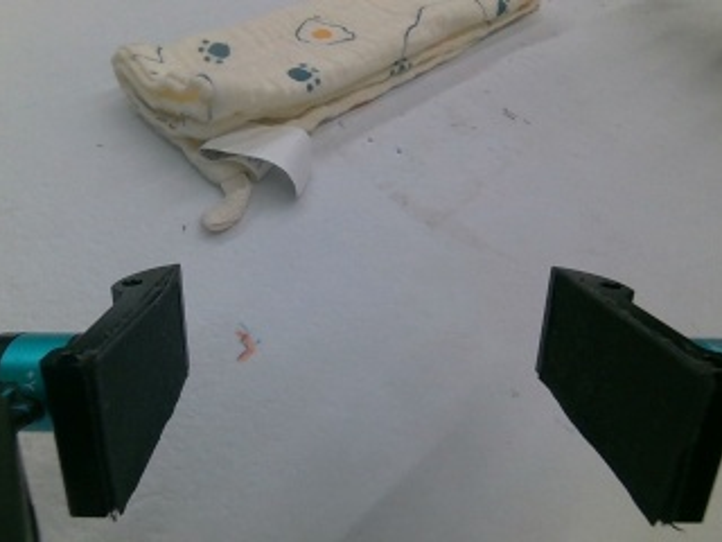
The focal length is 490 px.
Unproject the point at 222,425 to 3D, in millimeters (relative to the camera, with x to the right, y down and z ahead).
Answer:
(-40, 45, 138)

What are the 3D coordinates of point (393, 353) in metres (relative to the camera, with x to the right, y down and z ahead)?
(0.010, 0.027, 0.164)

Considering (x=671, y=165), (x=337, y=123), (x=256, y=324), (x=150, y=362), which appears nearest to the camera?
(x=150, y=362)

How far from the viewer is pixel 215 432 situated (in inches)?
5.37

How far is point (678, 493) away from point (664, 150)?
248 millimetres

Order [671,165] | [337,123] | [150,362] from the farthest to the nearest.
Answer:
1. [671,165]
2. [337,123]
3. [150,362]

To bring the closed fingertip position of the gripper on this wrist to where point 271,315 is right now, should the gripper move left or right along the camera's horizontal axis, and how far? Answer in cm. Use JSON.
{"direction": "left", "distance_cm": 2.9}

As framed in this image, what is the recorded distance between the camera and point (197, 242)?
175mm

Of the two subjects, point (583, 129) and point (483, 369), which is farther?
point (583, 129)

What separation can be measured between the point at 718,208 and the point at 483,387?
168mm

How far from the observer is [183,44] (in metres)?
0.215

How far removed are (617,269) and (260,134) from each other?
15.5 cm

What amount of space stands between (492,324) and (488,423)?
0.038 metres

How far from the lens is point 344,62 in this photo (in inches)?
8.76

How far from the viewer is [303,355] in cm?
15.6

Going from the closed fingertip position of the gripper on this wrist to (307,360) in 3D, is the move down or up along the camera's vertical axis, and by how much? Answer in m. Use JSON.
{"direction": "down", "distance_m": 0.021}

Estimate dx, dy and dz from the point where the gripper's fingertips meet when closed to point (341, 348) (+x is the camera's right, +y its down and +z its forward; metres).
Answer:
(-0.006, 0.018, 0.047)

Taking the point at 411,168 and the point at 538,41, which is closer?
the point at 411,168

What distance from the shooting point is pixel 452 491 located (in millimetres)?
141

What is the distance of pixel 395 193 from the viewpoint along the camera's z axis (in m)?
0.211

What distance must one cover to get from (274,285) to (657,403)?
0.399ft

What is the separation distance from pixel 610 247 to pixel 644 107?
0.129m

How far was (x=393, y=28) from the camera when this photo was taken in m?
0.249

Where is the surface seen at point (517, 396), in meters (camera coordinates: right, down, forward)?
(0.050, 0.041, 0.163)

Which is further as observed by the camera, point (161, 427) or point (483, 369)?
point (483, 369)

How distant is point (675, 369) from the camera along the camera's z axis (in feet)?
0.235

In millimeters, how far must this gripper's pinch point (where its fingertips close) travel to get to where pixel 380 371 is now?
52
